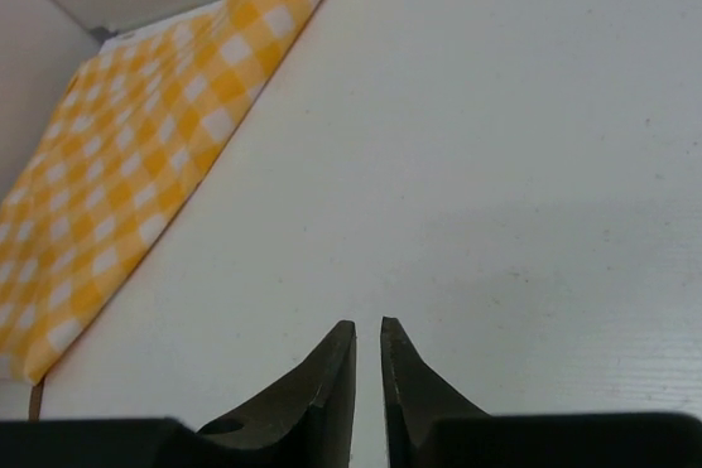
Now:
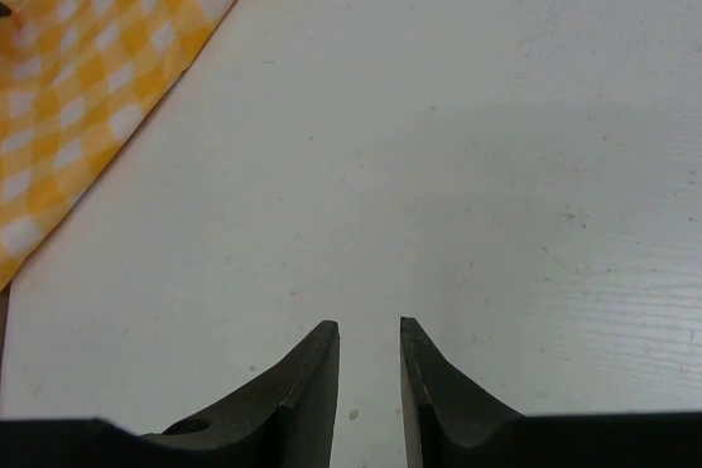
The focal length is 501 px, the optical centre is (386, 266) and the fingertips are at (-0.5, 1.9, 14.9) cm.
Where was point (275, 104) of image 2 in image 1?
[274, 204]
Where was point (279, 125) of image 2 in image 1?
[278, 221]
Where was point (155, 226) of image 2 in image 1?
[177, 314]
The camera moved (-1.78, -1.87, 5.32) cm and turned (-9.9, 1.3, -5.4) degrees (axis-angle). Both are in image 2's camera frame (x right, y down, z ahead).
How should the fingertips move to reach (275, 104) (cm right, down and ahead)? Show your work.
In image 1: (274, 204)
Lens distortion: small
Corrected for the turn = (274, 204) rotated by (9.9, -1.3, 5.4) degrees = (268, 101)
Disparity in x = 268 − 275 = -7 px, too small to triangulate
Estimated depth ≈ 32.9 cm
Right of the camera = (x − centre x) × depth ÷ focal length = (275 − 386) × 32.9 ÷ 501 = -7.3 cm
Down from the camera = (y − centre y) × depth ÷ focal length = (104 − 266) × 32.9 ÷ 501 = -10.6 cm
From the fingertips = (right, down, depth) − fingertips = (-7.3, -10.6, 32.9) − (-0.5, 1.9, 14.9) = (-6.8, -12.5, 18.0) cm
Would the fingertips close on that exact spot? no
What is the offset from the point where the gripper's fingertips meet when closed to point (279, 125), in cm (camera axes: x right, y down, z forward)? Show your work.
In image 1: (278, 221)
Lens distortion: small
Corrected for the turn = (278, 221) rotated by (9.9, -1.3, 5.4) degrees = (271, 120)
Disparity in x = 271 − 279 = -8 px, too small to triangulate
Estimated depth ≈ 32.2 cm
Right of the camera = (x − centre x) × depth ÷ focal length = (279 − 386) × 32.2 ÷ 501 = -6.9 cm
Down from the camera = (y − centre y) × depth ÷ focal length = (125 − 266) × 32.2 ÷ 501 = -9.1 cm
From the fingertips = (right, down, depth) − fingertips = (-6.9, -9.1, 32.2) − (-0.5, 1.9, 14.9) = (-6.4, -11.0, 17.3) cm
Would the fingertips close on that exact spot? no
